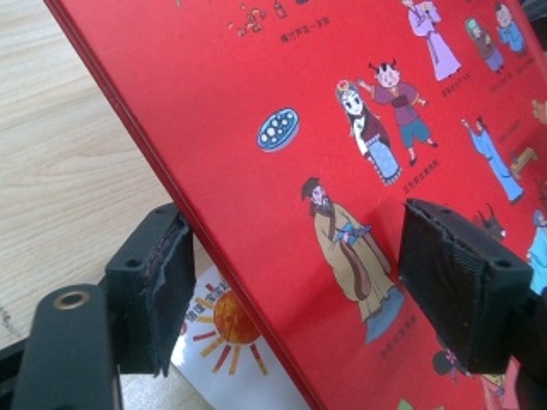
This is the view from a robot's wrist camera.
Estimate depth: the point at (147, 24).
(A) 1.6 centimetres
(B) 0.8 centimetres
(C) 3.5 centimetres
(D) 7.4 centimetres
(D) 7.4 centimetres
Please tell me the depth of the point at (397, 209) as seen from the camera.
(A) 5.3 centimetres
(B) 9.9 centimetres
(B) 9.9 centimetres
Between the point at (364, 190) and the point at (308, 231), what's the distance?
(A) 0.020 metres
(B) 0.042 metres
(A) 0.020 metres
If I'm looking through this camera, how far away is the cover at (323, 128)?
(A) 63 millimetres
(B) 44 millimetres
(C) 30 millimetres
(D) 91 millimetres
(D) 91 millimetres
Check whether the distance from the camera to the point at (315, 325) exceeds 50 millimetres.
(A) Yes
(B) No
(A) Yes
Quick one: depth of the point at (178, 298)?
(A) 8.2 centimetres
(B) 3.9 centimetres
(A) 8.2 centimetres
